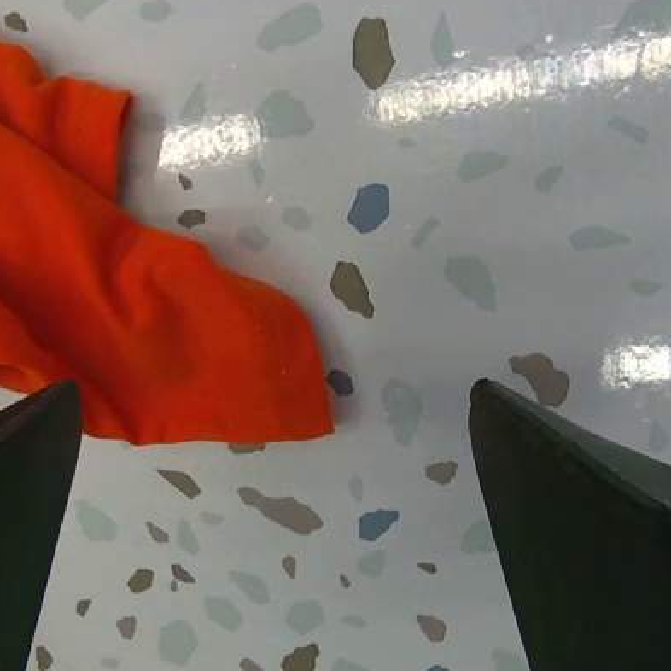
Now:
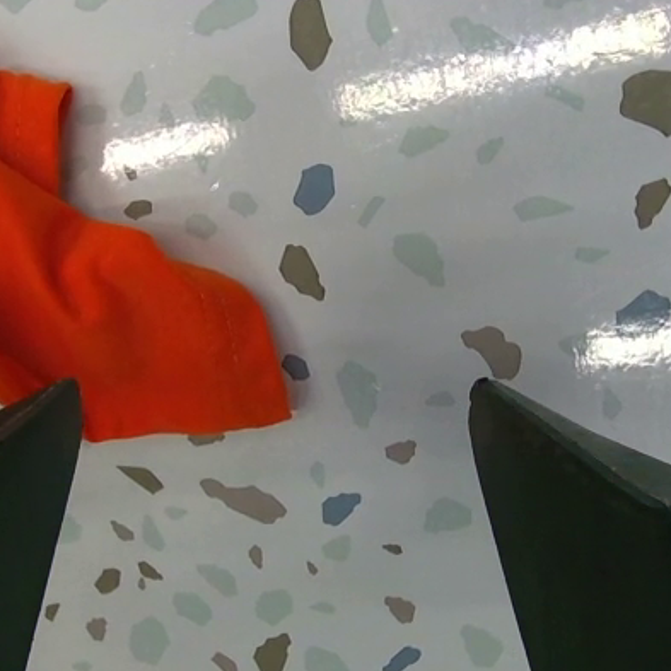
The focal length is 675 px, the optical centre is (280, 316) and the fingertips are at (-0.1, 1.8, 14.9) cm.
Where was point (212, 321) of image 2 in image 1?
[260, 333]
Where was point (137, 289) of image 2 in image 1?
[188, 298]
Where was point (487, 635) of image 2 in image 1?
[517, 660]
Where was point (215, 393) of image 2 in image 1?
[259, 404]
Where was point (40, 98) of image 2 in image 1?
[101, 105]
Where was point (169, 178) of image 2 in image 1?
[225, 189]
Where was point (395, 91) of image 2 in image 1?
[455, 115]
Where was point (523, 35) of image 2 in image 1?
[589, 65]
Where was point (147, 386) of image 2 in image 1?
[192, 394]
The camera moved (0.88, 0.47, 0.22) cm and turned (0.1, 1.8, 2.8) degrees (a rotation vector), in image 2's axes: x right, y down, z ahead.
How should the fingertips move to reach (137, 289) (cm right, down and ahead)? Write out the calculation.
Match in image 1: (188, 298)
Lens distortion: small
Corrected for the turn = (188, 298) rotated by (-0.1, -1.8, -2.8) degrees = (166, 304)
Shift in x = 166 - 137 = 29 px
Pixels from centre = 166 - 280 = -114 px
Depth = (focal length * move right - pixels from centre * move ahead) / shift = (675 * 0.88 - (-114) * 0.22) / 29 = (594 - (-25.08)) / 29 = 619.08 / 29 = 21.3 cm
Right of the camera = (x - centre x) * depth / focal length = (137 - 280) * 21.3 / 675 = -4.5 cm
Down from the camera = (y - centre y) * depth / focal length = (289 - 316) * 21.3 / 675 = -0.9 cm
Offset = (right, down, depth) - fingertips = (-4.5, -0.9, 21.3) - (-0.1, 1.8, 14.9) = (-4.4, -2.7, 6.4) cm
Would closing now pinch that exact spot? no
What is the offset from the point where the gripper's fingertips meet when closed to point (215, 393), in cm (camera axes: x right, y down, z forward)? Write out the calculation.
Match in image 1: (259, 404)
Lens distortion: small
Corrected for the turn = (259, 404) rotated by (-0.1, -1.8, -2.8) degrees = (242, 407)
Shift in x = 242 - 215 = 27 px
Pixels from centre = 242 - 280 = -38 px
Depth = (focal length * move right - pixels from centre * move ahead) / shift = (675 * 0.88 - (-38) * 0.22) / 27 = (594 - (-8.36)) / 27 = 602.36 / 27 = 22.3 cm
Right of the camera = (x - centre x) * depth / focal length = (215 - 280) * 22.3 / 675 = -2.1 cm
Down from the camera = (y - centre y) * depth / focal length = (393 - 316) * 22.3 / 675 = 2.5 cm
Offset = (right, down, depth) - fingertips = (-2.1, 2.5, 22.3) - (-0.1, 1.8, 14.9) = (-2.0, 0.7, 7.4) cm
Would closing now pinch that exact spot? no
